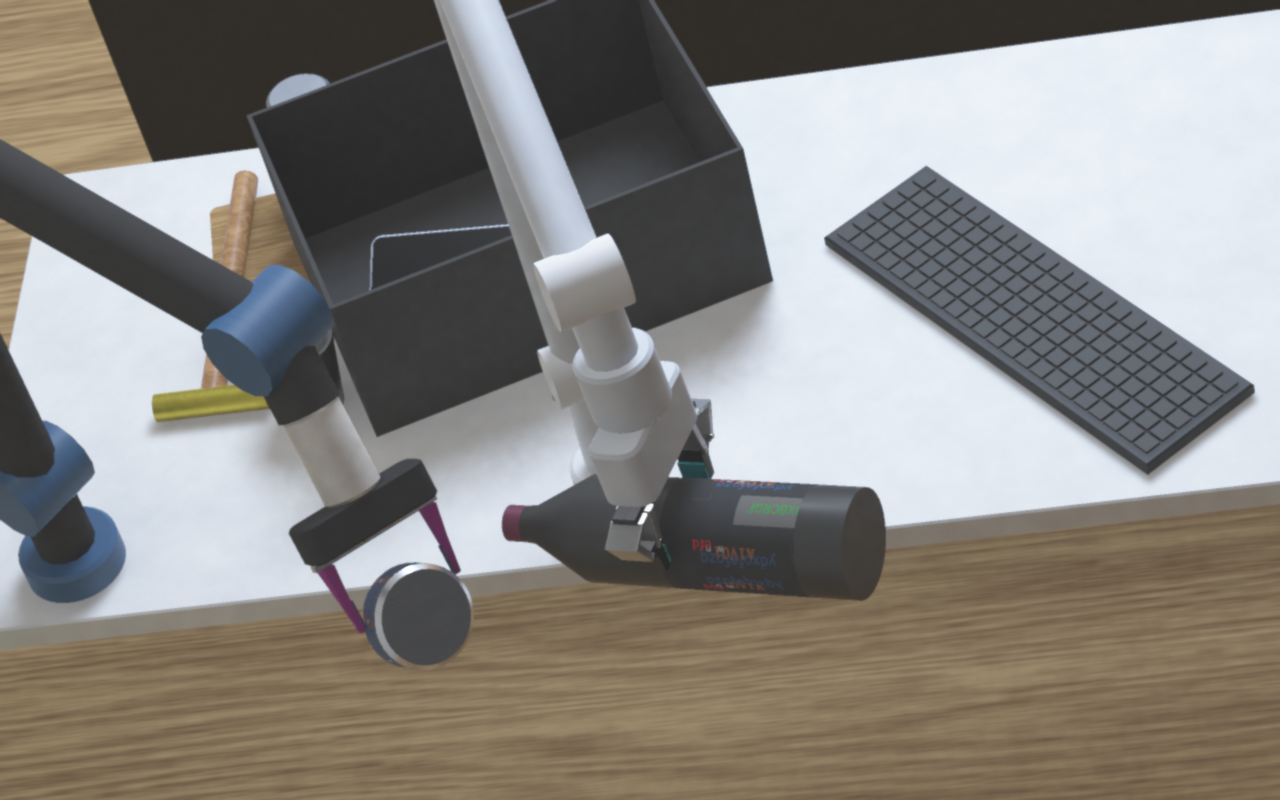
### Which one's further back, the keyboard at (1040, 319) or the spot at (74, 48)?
The spot at (74, 48).

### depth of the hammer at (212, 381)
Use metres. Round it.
Around 3.1 metres.

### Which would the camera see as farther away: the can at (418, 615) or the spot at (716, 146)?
The spot at (716, 146).

